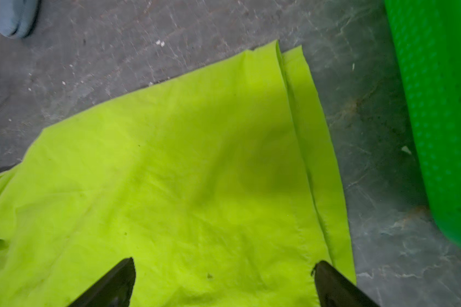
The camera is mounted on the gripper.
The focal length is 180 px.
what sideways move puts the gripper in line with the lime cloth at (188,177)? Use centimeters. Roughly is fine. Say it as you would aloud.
left by four centimetres
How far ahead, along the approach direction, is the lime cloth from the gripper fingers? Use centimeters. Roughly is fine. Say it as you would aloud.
ten centimetres
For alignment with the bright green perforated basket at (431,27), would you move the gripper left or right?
right
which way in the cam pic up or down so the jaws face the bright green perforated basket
up
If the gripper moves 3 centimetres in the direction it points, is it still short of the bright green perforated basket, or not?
yes
